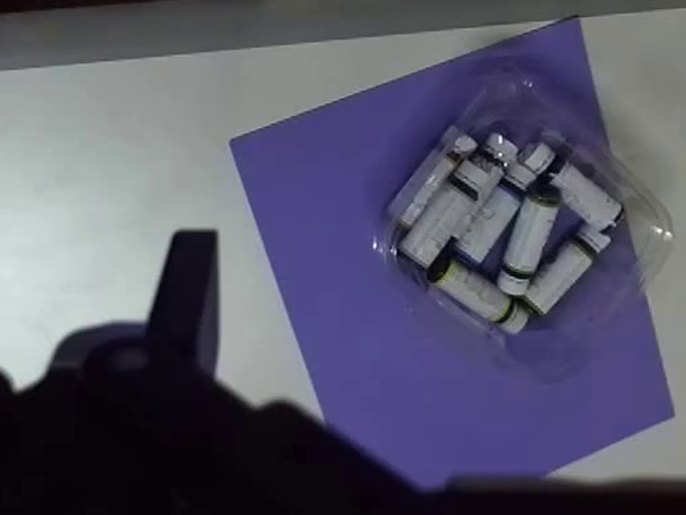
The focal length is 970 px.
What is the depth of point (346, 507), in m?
0.085
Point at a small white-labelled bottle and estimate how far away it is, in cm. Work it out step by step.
Location: (475, 176)
Edge pixels: (410, 260), (505, 137)
Size in the image = √((505 - 410)² + (260 - 137)²) = 155 px
True size ≈ 10.6 cm
Distance = focal length × true size / size in the image = 970 × 10.6 / 155 = 66.3 cm
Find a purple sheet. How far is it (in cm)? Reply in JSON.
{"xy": [451, 417], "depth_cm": 71.3}
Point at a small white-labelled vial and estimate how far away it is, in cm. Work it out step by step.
Location: (540, 206)
Edge pixels: (509, 293), (548, 185)
Size in the image = √((548 - 509)² + (293 - 185)²) = 115 px
True size ≈ 8.0 cm
Distance = focal length × true size / size in the image = 970 × 8.0 / 115 = 67.5 cm
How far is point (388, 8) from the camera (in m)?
0.655
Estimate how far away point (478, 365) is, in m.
0.710
